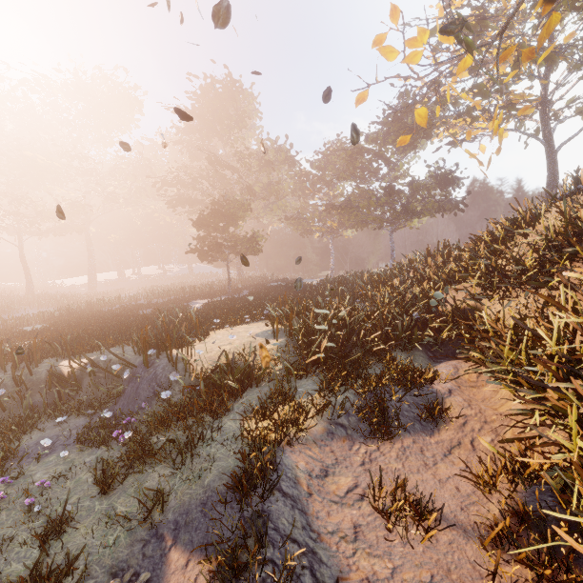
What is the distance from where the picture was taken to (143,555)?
4.25 meters

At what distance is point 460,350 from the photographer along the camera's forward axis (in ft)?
30.5

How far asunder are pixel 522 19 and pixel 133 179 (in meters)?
54.0

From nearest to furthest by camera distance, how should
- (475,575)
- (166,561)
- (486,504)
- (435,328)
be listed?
1. (475,575)
2. (166,561)
3. (486,504)
4. (435,328)

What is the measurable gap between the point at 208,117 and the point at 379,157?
23.3 meters

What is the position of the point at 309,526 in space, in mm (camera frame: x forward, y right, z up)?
(4330, 251, -3302)

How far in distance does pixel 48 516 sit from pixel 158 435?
214cm

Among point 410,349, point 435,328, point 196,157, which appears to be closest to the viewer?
point 410,349

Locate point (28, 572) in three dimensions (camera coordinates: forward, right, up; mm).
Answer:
(4123, -3497, -3726)

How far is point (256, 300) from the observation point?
2003cm

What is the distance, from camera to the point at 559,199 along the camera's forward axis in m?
10.8

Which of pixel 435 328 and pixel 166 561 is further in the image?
pixel 435 328

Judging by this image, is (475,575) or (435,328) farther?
(435,328)

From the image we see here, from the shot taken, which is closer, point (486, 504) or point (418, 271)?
point (486, 504)

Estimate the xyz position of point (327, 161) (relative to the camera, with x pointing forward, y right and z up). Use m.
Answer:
(46.31, 5.49, 19.89)

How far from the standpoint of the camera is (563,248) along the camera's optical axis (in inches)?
333

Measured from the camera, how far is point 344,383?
26.0ft

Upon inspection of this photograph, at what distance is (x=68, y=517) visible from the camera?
192 inches

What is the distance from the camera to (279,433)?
5.61 metres

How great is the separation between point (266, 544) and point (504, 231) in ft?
41.7

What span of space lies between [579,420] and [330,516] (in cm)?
370

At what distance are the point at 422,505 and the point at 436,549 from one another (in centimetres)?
72

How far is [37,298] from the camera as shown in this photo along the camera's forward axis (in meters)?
38.5
